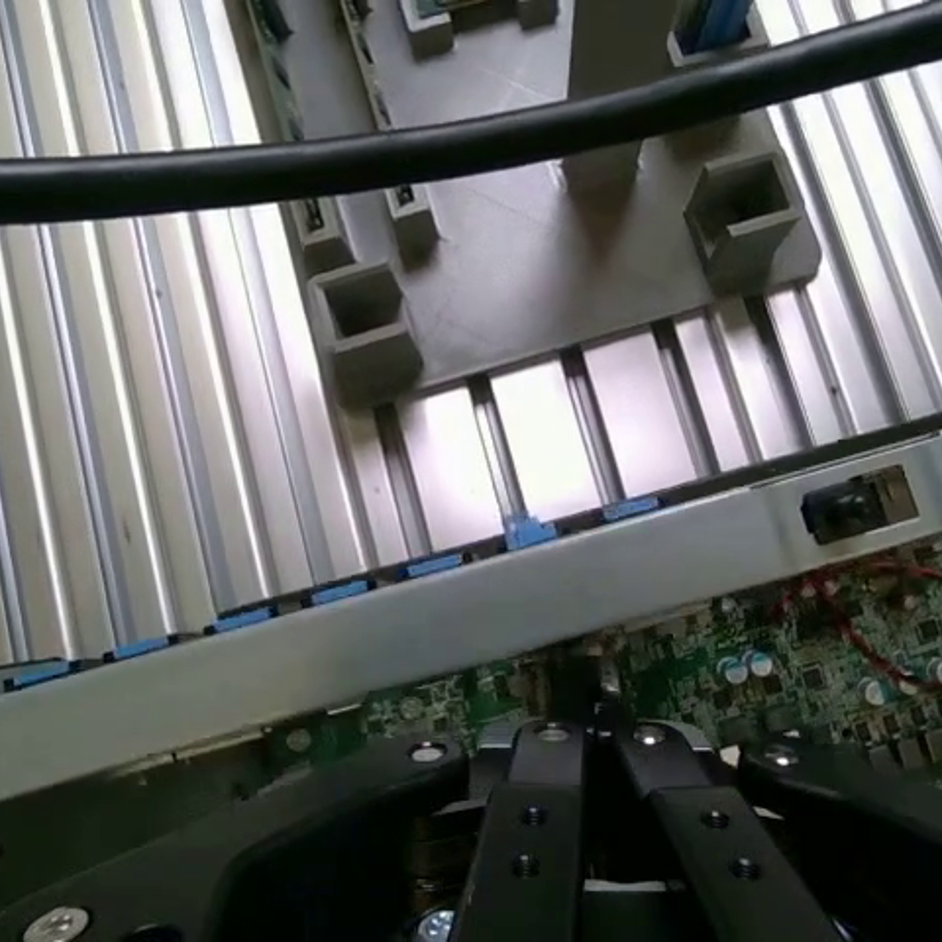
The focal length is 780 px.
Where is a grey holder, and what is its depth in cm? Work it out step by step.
Location: (360, 324)
Endpoints: (324, 348), (409, 319)
Size in the image = √((409 - 324)² + (348 - 319)²) = 90 px
Physical size ≈ 3.2 cm
Distance from the camera = focal length · physical size / size in the image = 780 · 3.2 / 90 = 27.7 cm
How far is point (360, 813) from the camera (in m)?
0.10
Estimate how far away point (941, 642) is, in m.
0.28
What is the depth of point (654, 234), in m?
0.31
